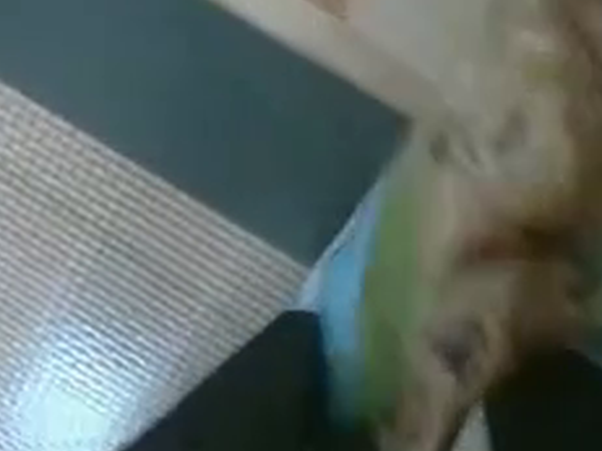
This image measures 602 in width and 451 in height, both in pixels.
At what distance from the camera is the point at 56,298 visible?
0.433ft

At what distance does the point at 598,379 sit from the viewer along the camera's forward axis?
0.274ft

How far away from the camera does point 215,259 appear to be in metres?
0.12

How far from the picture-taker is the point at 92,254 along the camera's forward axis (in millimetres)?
126

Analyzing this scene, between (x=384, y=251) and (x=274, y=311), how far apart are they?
0.03m

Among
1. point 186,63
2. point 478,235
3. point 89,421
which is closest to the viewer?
point 478,235

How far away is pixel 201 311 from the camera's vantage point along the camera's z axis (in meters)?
0.12

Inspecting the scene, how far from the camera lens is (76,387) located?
0.14m

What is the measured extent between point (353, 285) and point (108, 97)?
4.4 cm

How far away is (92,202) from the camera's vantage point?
4.84 inches

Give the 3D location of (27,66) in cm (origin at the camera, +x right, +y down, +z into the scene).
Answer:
(-3.8, -2.2, 11.8)

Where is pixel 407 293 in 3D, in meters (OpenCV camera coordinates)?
(0.012, 0.007, 0.094)

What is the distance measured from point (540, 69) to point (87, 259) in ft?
0.24

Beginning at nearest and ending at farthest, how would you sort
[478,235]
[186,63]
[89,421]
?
1. [478,235]
2. [186,63]
3. [89,421]

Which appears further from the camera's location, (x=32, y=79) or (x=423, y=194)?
(x=32, y=79)

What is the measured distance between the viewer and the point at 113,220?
4.85 inches

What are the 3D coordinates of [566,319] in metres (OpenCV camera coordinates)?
(0.029, 0.010, 0.093)

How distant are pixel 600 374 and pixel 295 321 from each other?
35mm

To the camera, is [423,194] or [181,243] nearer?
[423,194]

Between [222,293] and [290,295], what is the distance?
10 millimetres

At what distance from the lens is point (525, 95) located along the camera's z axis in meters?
0.09

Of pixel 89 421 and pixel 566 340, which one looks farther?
pixel 89 421
